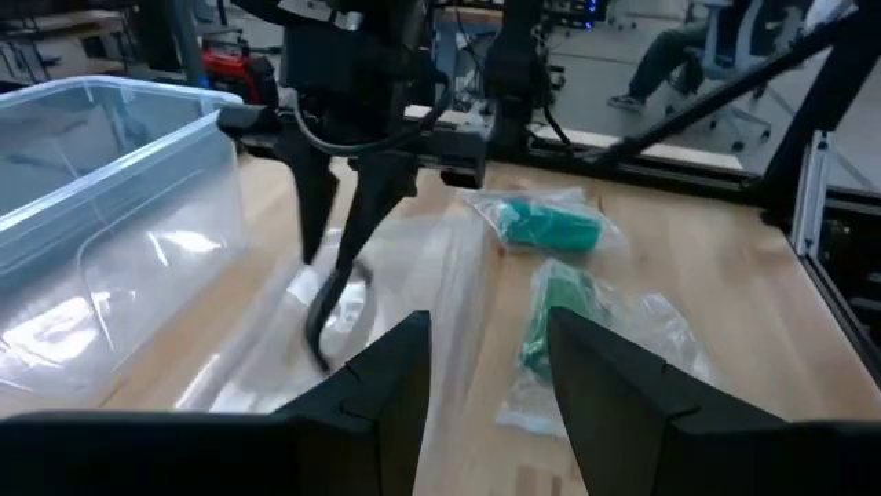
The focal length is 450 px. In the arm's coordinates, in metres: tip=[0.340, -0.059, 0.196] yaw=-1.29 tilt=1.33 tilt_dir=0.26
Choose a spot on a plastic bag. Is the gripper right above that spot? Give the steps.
Plastic bag: at (643, 317)
Going straight down, the gripper lands: below the image
Gap right in the image ≈ 0.191 m
Gap up in the image ≈ 0.230 m
Image right, in the arm's axes = (cos(yaw), sin(yaw)) = (cos(-1.29), sin(-1.29)) = (0.277, -0.961)
Image up, in the arm's axes = (-sin(yaw), cos(yaw)) = (0.961, 0.277)
Move = gap right * image right + gap up * image up = 0.191 * (0.277, -0.961) + 0.230 * (0.961, 0.277) = (0.274, -0.120) m
Goal = tip + move = (0.340, -0.059) + (0.274, -0.120) = (0.614, -0.179) m
Length of the move = sqrt(0.274^2 + (-0.120)^2) = 0.299 m
Lined up (within 0.02 m)? 0.299 >= 0.02, so no
